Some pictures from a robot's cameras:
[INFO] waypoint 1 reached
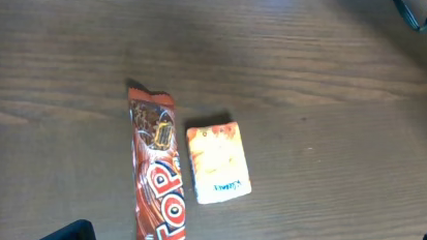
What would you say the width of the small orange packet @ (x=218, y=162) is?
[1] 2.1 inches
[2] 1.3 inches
1
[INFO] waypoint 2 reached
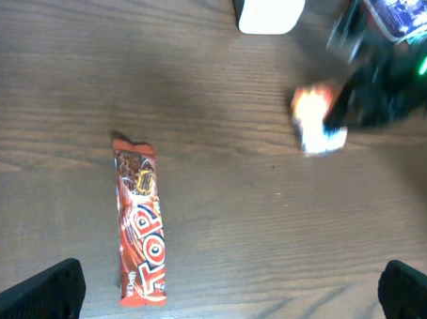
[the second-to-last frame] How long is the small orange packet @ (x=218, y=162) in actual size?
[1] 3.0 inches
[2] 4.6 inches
1
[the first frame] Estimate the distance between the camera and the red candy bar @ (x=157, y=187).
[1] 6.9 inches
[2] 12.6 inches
2
